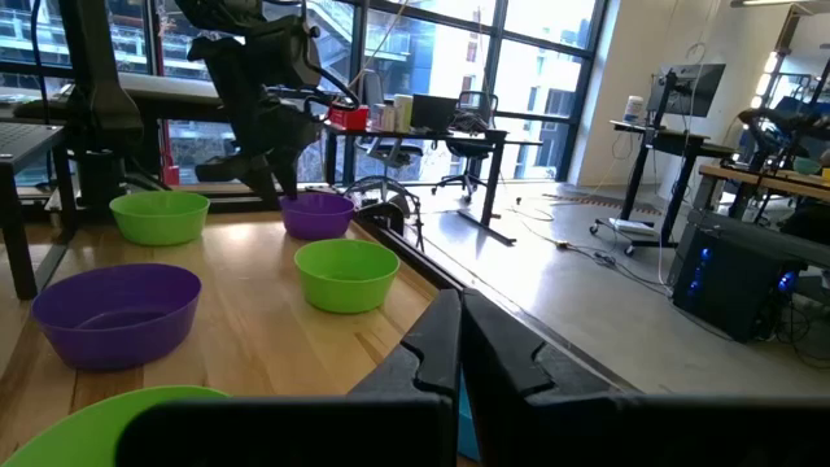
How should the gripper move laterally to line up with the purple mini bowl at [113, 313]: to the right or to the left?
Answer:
Left
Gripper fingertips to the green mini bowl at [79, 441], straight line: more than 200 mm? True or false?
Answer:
True
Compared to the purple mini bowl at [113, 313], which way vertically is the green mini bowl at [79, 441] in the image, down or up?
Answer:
Down
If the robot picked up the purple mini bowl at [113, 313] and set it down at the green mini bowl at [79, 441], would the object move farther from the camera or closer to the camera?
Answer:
Closer
